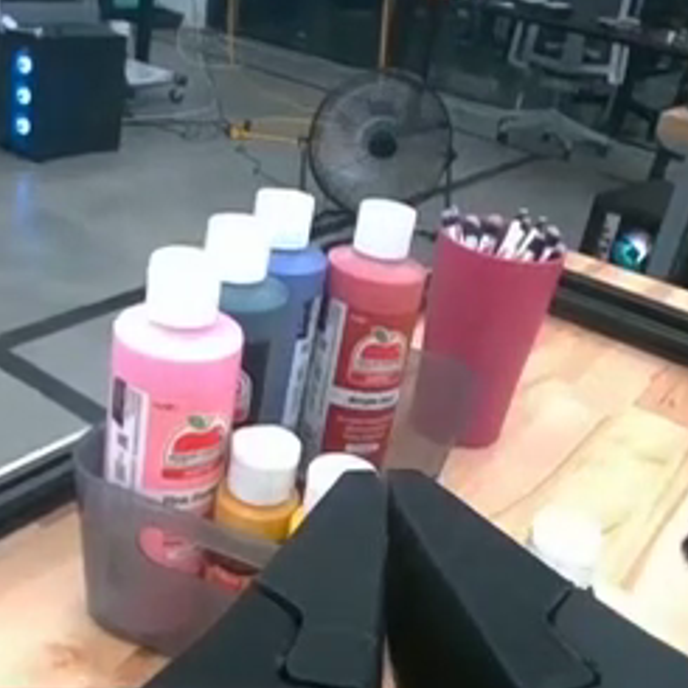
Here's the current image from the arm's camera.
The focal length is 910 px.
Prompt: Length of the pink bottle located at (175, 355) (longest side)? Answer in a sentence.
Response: It's 9.9 centimetres long.

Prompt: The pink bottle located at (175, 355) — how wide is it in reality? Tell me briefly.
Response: Something like 4.6 centimetres.

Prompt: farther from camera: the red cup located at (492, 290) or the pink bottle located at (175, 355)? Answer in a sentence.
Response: The red cup, it's more distant.

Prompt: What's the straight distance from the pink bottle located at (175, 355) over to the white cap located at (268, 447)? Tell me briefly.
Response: Close to 5.1 centimetres.

